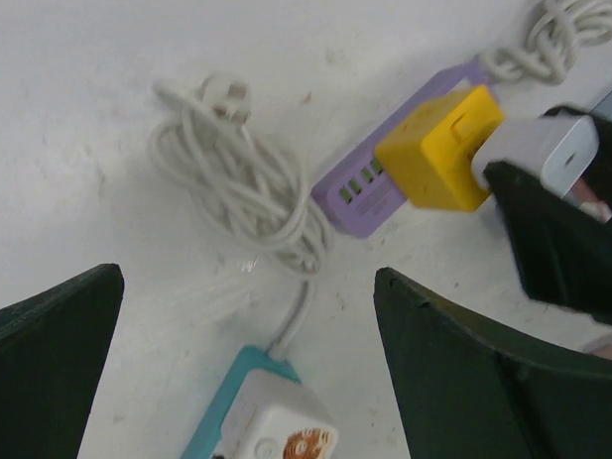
- Which way should the wrist camera pan, right or left, to push the white charger block located at (551, 144) out of the image soonest?
= left
- In a sideways sweep starting at the far left edge of the camera view, does the gripper line up with the white charger block located at (551, 144) after or before its current spot?
= after
- For which would a laser rangefinder at the camera measure a shorter light flight time: the white charger block located at (551, 144) or the light blue power strip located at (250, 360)?
= the white charger block
